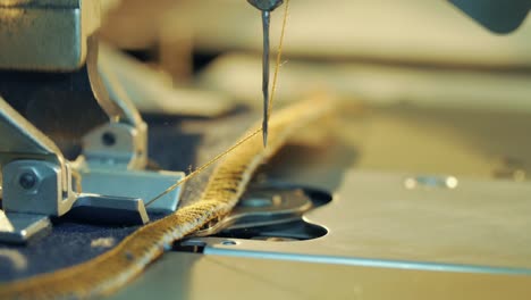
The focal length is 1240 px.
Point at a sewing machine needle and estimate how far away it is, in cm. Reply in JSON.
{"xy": [266, 74], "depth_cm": 22.5}
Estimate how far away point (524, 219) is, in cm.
24.6
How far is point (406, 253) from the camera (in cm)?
22.1
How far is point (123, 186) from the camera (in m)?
0.245
